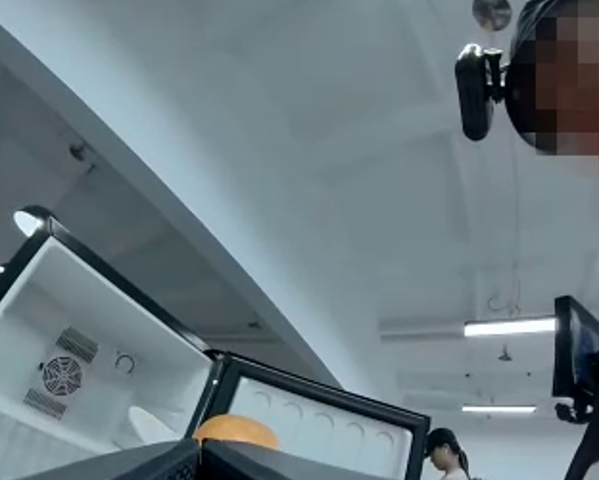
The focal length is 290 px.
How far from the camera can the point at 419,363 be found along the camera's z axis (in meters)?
4.79

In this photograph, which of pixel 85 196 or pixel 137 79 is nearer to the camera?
pixel 137 79

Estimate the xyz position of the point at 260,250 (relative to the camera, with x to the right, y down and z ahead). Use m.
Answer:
(-0.281, 0.074, 2.131)

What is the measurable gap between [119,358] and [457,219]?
10.876 ft

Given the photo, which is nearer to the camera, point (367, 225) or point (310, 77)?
point (310, 77)

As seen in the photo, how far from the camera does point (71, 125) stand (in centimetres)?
117.5

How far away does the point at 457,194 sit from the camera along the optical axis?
2.93 meters

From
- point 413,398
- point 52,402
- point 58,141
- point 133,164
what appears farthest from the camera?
point 413,398

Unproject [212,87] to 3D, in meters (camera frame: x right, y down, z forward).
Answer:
(-0.594, -1.195, 2.095)

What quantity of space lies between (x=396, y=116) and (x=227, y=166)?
153.2 centimetres

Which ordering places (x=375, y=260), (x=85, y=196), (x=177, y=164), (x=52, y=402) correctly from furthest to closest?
1. (x=375, y=260)
2. (x=85, y=196)
3. (x=177, y=164)
4. (x=52, y=402)

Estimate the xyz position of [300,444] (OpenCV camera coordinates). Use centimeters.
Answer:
(2.3, 35.0, 44.0)

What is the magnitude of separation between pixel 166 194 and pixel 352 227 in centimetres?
228.8

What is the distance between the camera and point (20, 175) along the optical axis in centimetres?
232.2

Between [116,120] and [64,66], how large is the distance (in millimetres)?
390

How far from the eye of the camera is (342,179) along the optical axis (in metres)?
3.02

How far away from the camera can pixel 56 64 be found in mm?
1010

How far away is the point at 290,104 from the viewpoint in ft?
8.46

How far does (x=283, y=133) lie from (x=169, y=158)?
4.814ft

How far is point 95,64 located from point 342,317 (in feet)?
10.64

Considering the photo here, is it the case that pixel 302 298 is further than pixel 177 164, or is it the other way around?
pixel 302 298

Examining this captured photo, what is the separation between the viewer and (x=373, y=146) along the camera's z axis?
2772 mm

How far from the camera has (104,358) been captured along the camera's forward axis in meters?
0.49
